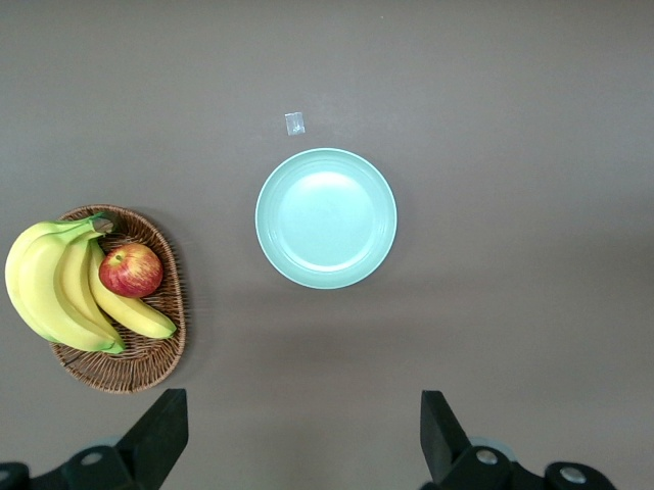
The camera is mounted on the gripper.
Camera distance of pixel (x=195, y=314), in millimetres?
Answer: Depth: 598 mm.
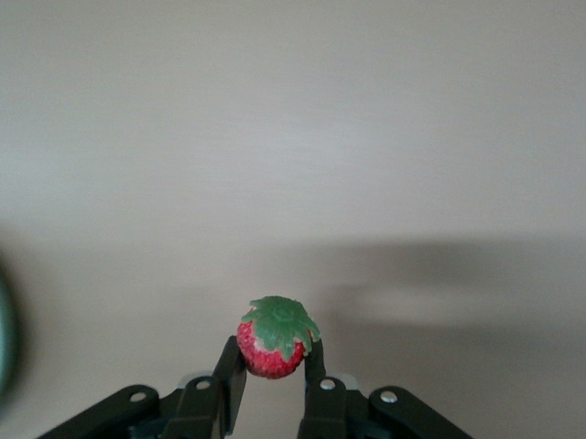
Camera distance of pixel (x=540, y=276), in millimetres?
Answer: Depth: 210 mm.
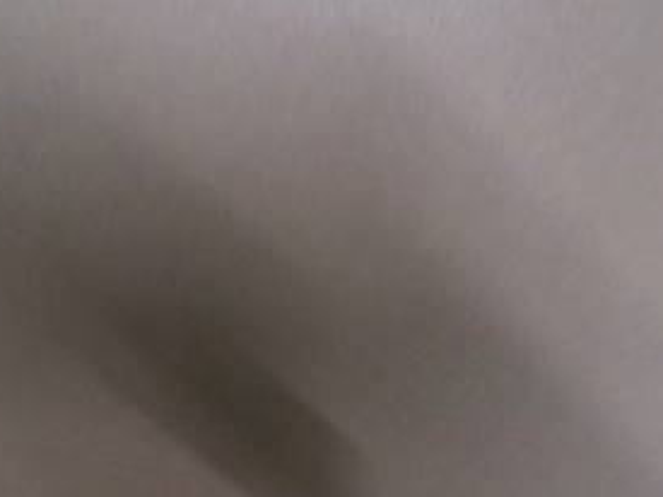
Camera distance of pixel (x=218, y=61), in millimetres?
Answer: Depth: 145 mm.
